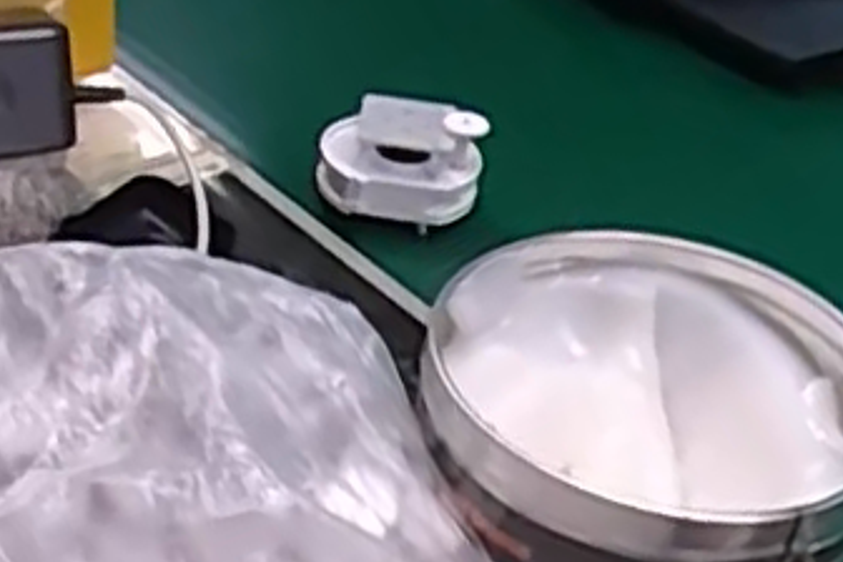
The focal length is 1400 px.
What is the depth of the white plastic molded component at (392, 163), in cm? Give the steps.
Opposite edges: (316, 146), (481, 177)
Actual size ≈ 7.5 cm
Apparent size = sqrt((481 - 316)^2 + (177 - 146)^2) = 168 px
Depth = focal length * actual size / apparent size = 1400 * 7.5 / 168 = 62.5 cm
